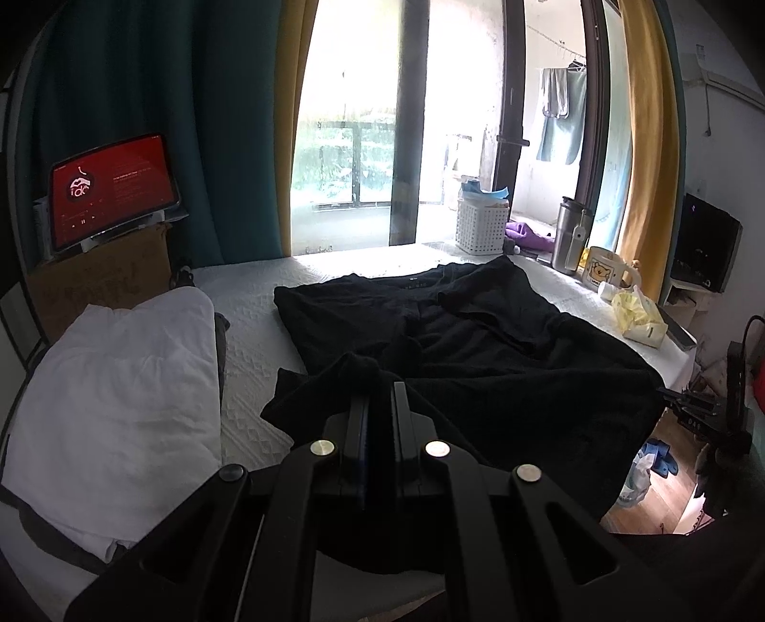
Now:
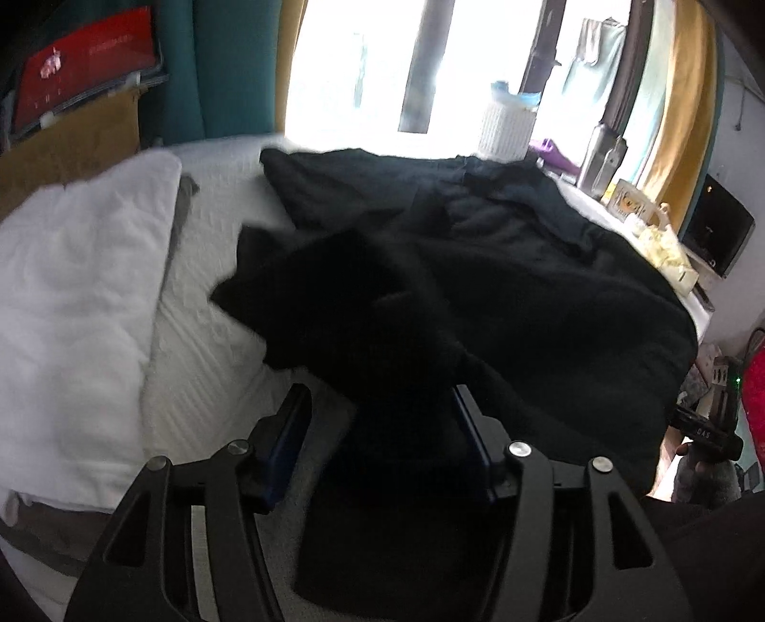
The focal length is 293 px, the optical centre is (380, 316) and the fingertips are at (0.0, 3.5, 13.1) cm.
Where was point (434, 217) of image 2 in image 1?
[406, 351]
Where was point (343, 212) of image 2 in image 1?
[340, 353]
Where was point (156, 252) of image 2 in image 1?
[211, 388]
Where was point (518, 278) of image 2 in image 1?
[460, 398]
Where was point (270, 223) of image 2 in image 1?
[289, 361]
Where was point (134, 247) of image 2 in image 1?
[194, 384]
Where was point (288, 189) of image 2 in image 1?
[299, 333]
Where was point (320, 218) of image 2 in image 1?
[324, 362]
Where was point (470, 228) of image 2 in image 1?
[439, 349]
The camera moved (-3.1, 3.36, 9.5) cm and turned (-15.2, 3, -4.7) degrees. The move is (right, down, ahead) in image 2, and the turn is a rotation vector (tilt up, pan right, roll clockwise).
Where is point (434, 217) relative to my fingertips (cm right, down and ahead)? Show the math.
Same point in image 1: (406, 351)
Lens distortion: too large to triangulate
Depth by eye ~ 21.5 cm
Right of the camera ~ 4.2 cm
Down from the camera ~ -7.6 cm
Offset = (right, down, depth) - fingertips = (4.2, -7.6, 21.5) - (0.0, 3.5, 13.1) = (4.2, -11.1, 8.4) cm
If I closed now, would that point be between the fingertips? no
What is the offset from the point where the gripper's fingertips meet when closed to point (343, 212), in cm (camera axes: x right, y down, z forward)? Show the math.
Same point in image 1: (340, 353)
Lens distortion: too large to triangulate
Depth by eye ~ 20.8 cm
Right of the camera ~ -2.8 cm
Down from the camera ~ -7.7 cm
Offset = (right, down, depth) - fingertips = (-2.8, -7.7, 20.8) - (0.0, 3.5, 13.1) = (-2.8, -11.2, 7.7) cm
If I closed now, would that point be between the fingertips? no
